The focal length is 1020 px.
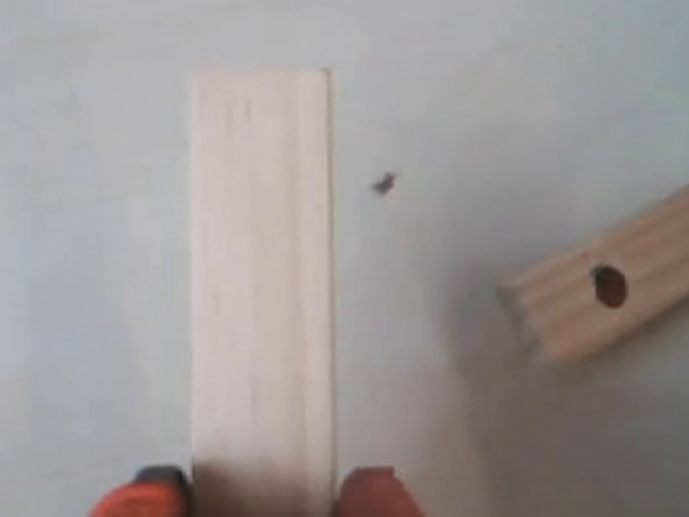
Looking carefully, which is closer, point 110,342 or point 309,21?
point 110,342

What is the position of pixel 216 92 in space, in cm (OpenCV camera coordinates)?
(-1.5, -1.9, 11.6)

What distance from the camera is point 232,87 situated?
116 millimetres

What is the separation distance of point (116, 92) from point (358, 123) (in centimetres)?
4.9

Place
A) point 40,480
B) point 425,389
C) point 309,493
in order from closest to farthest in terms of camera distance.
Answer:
point 309,493, point 40,480, point 425,389

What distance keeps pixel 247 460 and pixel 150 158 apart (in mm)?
101

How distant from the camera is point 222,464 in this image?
10.9cm

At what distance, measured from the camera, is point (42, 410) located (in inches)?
7.05

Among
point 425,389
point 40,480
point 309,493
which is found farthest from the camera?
point 425,389

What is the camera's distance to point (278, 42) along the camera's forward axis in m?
0.210

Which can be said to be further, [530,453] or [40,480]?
[530,453]

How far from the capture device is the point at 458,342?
0.201 m

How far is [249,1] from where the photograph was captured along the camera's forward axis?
211mm

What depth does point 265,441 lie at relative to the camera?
0.110 meters

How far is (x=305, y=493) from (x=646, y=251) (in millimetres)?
128

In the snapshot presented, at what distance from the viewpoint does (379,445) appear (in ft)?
0.629

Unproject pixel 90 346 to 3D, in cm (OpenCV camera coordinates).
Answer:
(-4.7, 1.6, 18.4)

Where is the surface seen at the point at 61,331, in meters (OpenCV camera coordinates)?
(-0.052, 0.014, 0.184)

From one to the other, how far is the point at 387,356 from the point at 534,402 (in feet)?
0.097

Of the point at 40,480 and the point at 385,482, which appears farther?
the point at 40,480

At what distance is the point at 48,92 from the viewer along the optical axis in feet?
0.641
